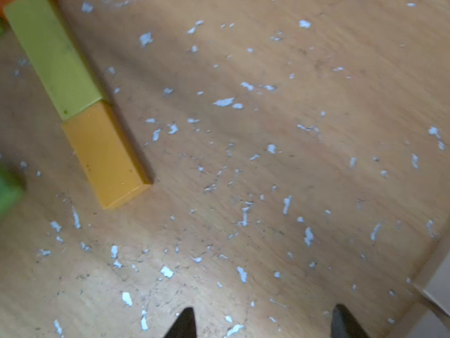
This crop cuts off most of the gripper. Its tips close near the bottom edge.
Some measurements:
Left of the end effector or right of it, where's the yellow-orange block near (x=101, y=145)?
left
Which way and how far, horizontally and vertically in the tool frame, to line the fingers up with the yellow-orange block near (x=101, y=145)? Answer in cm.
9.9 left, 2.0 up
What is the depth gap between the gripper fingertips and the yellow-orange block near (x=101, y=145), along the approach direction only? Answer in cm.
9.9
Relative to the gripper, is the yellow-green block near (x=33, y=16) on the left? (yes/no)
yes
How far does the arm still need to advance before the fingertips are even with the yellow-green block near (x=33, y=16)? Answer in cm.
14.7
